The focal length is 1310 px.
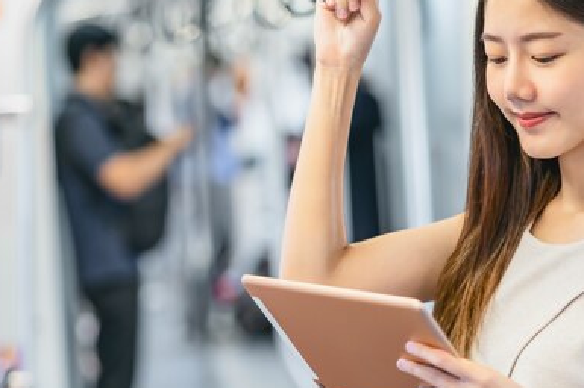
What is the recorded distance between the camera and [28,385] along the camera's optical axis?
259cm

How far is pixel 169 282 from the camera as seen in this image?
1152cm

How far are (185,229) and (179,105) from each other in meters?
1.65

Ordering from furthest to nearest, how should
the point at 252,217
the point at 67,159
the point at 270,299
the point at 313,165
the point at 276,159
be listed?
the point at 252,217
the point at 276,159
the point at 67,159
the point at 313,165
the point at 270,299

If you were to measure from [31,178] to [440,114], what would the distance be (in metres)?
1.33

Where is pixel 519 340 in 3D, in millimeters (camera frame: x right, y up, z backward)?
(244, -157, -1396)

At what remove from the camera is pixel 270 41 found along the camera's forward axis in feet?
20.4

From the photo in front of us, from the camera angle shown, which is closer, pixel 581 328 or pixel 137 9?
pixel 581 328

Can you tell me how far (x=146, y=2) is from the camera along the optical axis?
15.4 ft

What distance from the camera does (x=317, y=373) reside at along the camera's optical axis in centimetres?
143

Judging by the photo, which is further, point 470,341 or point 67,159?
point 67,159

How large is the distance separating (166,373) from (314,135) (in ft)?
23.6

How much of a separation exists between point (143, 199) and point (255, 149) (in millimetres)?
4134

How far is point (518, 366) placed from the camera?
1.39m

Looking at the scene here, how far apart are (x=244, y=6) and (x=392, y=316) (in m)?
5.09

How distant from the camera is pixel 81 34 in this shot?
182 inches

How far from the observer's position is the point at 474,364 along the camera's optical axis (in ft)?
3.84

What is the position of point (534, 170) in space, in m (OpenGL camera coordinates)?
(0.28, 0.03, -1.53)

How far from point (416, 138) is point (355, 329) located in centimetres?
279

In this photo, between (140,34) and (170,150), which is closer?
(170,150)

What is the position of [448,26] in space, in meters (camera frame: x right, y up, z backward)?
(0.49, 0.53, -4.10)

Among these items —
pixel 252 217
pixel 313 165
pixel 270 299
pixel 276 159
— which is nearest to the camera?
pixel 270 299

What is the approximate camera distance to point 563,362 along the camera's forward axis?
134cm
